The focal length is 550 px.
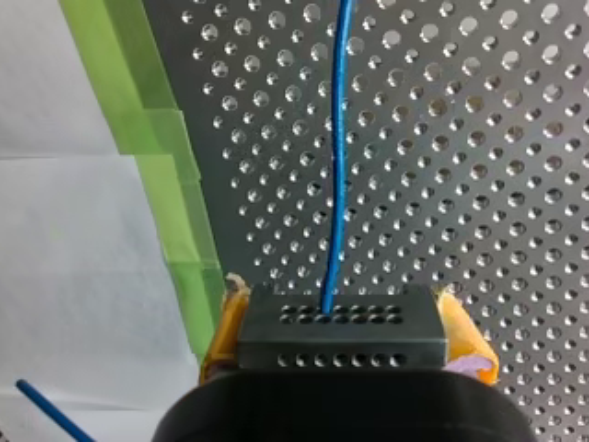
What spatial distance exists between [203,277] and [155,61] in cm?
15.0

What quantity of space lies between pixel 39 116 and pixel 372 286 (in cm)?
24.4

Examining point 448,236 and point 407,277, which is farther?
point 407,277

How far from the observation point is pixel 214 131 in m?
0.346

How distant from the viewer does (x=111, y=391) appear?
1.636 ft

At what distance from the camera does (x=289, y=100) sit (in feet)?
1.067

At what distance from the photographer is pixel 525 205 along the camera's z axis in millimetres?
320

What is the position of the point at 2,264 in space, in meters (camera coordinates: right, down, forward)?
(-0.229, 0.034, 0.455)

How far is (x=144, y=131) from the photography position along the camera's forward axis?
0.358m

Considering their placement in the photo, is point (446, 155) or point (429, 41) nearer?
point (429, 41)

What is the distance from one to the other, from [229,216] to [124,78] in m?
0.105

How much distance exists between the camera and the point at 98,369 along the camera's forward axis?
0.490 metres

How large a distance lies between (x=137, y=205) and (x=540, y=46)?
268 millimetres

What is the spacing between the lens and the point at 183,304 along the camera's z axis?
0.418 metres

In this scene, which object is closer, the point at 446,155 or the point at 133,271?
the point at 446,155

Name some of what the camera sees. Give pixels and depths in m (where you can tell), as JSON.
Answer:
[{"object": "black connector", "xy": [345, 356]}, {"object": "blue cable", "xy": [339, 166]}, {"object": "white sheet", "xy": [34, 229], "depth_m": 0.425}, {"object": "perforated worktop", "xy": [536, 185], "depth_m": 0.315}]

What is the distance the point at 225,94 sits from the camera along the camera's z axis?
13.11 inches

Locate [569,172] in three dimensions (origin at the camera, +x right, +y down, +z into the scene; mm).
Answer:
(156, -28, 306)
